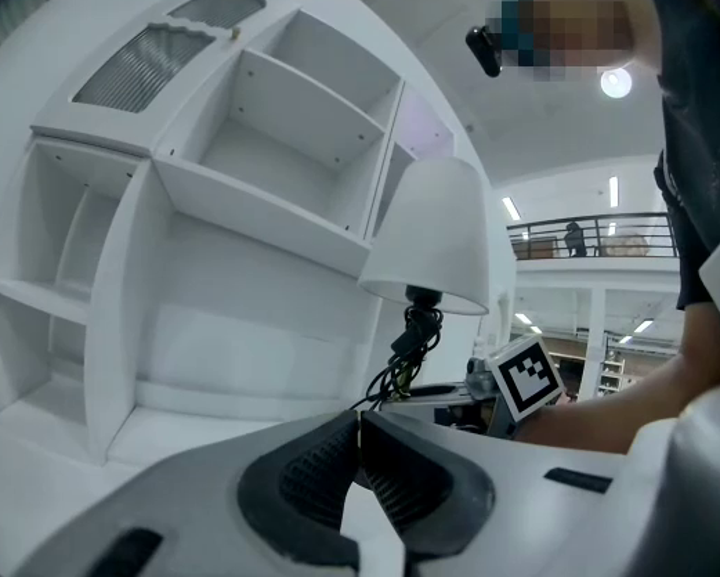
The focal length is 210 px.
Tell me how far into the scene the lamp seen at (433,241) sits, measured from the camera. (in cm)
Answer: About 20 cm from the camera.
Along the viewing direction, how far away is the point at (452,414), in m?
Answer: Estimated at 0.18 m.
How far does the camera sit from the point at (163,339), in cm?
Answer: The point at (163,339) sits about 39 cm away.
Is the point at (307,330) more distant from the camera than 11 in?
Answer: Yep.
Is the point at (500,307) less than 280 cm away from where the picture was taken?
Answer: Yep.
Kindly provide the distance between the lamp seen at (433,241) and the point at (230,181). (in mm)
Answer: Close to 308 mm.
